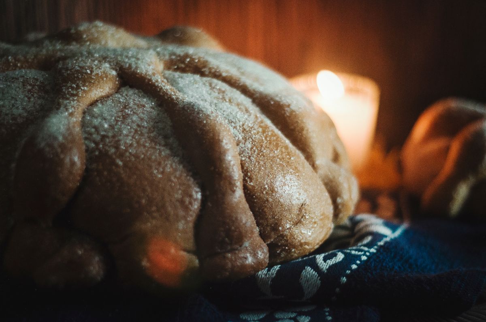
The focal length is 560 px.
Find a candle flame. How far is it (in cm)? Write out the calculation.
Position in the image: (329, 85)
Endpoints: (320, 70), (337, 98)
Size in the image = √((337 - 320)² + (98 - 70)²) = 33 px
True size ≈ 2.1 cm
Distance = focal length · true size / size in the image = 560 · 2.1 / 33 = 35.6 cm
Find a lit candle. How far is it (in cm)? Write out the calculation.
Position in the image: (345, 108)
Endpoints: (321, 70), (369, 147)
Size in the image = √((369 - 321)² + (147 - 70)²) = 91 px
True size ≈ 6.0 cm
Distance = focal length · true size / size in the image = 560 · 6.0 / 91 = 36.9 cm
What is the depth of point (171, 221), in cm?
19.6
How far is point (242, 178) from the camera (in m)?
0.205
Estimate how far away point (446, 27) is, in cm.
37.6
